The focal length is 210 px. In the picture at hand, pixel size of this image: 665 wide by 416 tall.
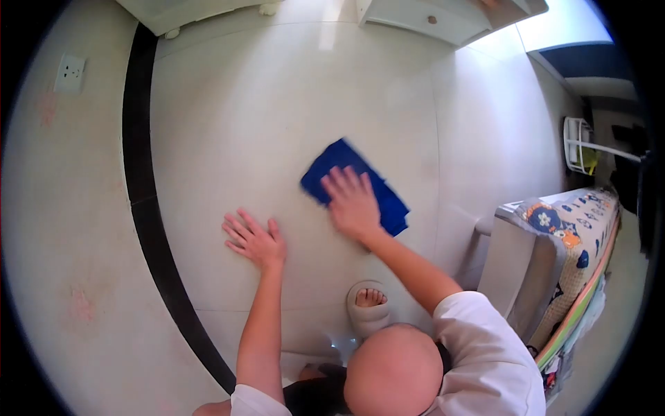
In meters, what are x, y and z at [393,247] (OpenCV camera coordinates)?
(0.143, 0.096, 0.439)

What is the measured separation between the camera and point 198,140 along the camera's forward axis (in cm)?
46.1

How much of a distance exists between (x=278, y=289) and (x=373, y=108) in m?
0.490

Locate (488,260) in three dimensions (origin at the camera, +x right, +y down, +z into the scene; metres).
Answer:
(0.410, 0.144, 0.412)

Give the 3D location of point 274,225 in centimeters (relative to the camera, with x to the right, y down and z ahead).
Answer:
(-12.4, 5.2, 50.0)

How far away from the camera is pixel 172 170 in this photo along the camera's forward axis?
0.466m

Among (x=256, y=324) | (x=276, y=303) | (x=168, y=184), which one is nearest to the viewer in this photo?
(x=256, y=324)

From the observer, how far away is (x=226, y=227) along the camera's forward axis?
50.6 centimetres

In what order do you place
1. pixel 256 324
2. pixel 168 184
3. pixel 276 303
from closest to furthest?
pixel 256 324, pixel 276 303, pixel 168 184

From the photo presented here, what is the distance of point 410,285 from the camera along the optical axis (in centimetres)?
39.6

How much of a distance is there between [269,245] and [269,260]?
38 mm

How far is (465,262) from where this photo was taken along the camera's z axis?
63.3cm

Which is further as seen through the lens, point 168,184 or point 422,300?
point 168,184

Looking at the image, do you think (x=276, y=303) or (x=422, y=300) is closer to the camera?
(x=422, y=300)

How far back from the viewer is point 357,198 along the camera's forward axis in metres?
0.499

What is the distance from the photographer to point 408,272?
15.80 inches

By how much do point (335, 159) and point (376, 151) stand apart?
4.13 inches

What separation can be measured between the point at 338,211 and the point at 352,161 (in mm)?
125

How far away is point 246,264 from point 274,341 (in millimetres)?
240

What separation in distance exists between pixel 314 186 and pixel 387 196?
0.185 metres

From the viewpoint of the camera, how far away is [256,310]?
389 mm

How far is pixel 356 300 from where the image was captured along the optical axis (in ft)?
1.852
